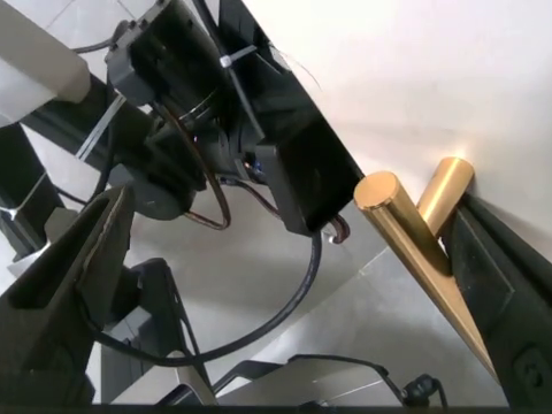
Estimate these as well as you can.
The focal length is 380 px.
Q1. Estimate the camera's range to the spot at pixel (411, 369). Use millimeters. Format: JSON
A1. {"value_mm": 753}

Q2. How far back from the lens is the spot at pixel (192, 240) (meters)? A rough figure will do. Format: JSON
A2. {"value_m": 0.74}

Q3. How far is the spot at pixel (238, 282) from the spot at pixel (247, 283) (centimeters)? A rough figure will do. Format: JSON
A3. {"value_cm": 2}

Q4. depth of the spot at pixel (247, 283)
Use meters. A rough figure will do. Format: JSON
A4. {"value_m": 0.85}

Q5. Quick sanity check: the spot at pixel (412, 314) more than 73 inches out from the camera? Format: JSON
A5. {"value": false}

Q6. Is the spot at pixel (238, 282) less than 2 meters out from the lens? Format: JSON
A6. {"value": true}

